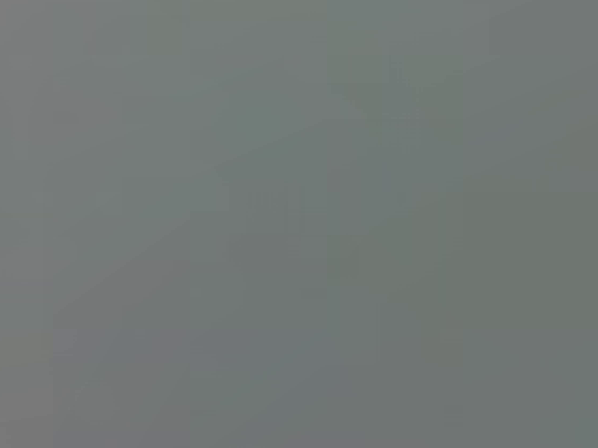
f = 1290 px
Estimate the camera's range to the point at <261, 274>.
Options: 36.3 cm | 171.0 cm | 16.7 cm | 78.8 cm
36.3 cm
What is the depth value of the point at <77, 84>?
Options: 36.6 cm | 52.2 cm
36.6 cm
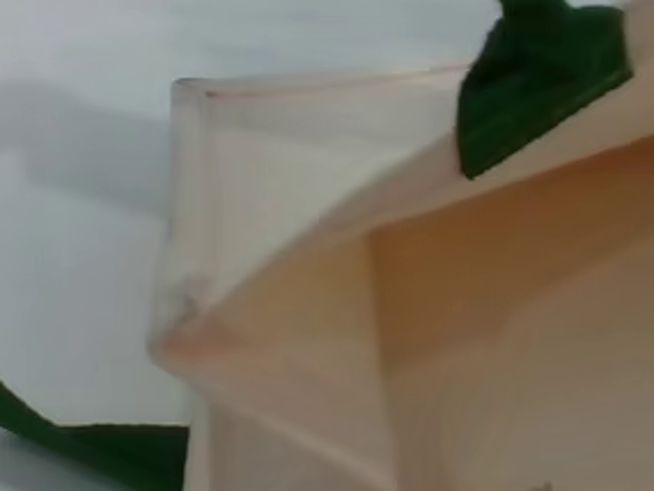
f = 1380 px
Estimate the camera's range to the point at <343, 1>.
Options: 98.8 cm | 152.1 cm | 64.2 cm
64.2 cm
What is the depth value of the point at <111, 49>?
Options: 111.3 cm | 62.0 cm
62.0 cm
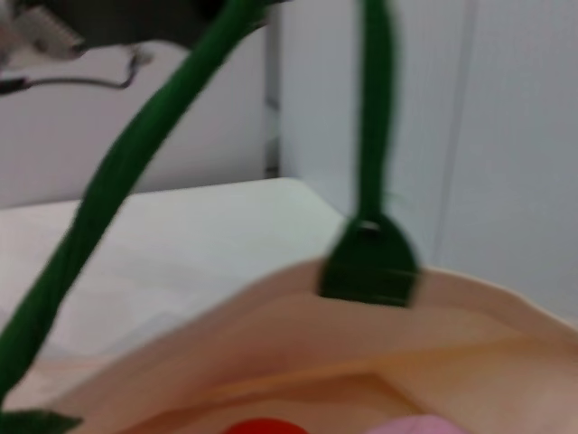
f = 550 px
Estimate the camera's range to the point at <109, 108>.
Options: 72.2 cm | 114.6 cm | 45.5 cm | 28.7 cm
72.2 cm
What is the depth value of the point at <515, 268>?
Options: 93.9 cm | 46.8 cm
46.8 cm
